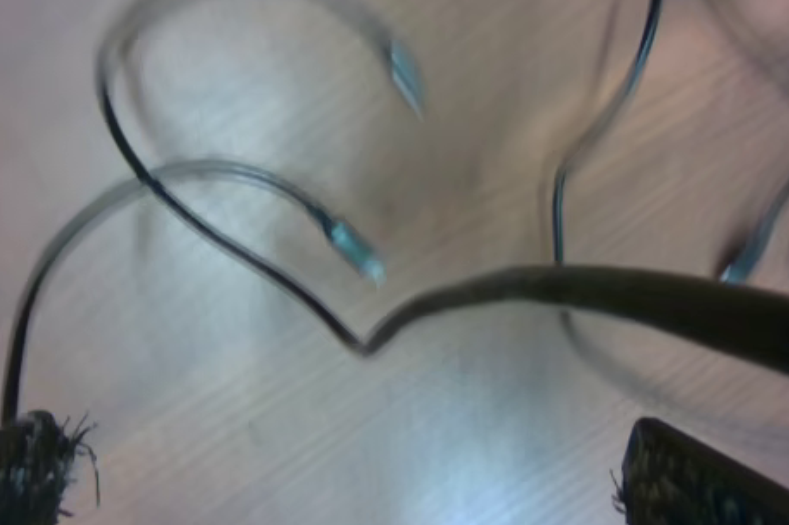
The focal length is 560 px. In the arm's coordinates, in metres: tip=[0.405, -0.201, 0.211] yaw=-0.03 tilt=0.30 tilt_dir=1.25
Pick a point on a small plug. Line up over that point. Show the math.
Small plug: at (353, 247)
Where the gripper would land: (321, 244)
Offset right in the image ≈ 0.017 m
Offset up in the image ≈ -0.002 m
Image right, in the arm's axes = (cos(yaw), sin(yaw)) = (cos(-0.03), sin(-0.03)) = (1.000, -0.030)
Image up, in the arm's axes = (-sin(yaw), cos(yaw)) = (0.030, 1.000)
Move = offset right × image right + offset up × image up = 0.017 × (1.000, -0.030) + (-0.002) × (0.030, 1.000) = (0.017, -0.003) m
Target = tip + move = (0.405, -0.201) + (0.017, -0.003) = (0.422, -0.204) m
Length of the move = √(0.017² + (-0.003)²) = 0.017 m
Lined up already (within 0.02 m)? 0.017 < 0.02, so yes
